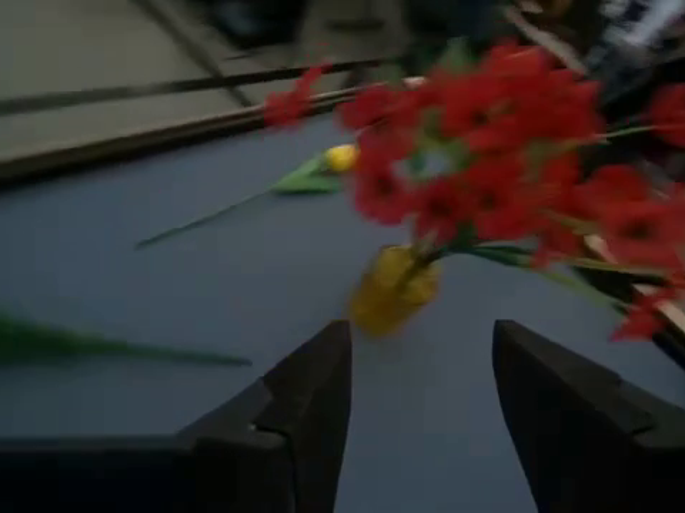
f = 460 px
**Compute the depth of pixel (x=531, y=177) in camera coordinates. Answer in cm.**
23.0 centimeters.

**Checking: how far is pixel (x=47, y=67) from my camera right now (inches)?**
70.3 inches.

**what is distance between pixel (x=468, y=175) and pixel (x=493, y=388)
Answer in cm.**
36.5 centimeters.

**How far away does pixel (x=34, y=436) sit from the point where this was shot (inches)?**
12.5 inches.

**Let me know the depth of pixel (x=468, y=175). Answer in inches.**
9.1 inches.

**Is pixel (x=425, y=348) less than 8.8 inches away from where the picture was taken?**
No.

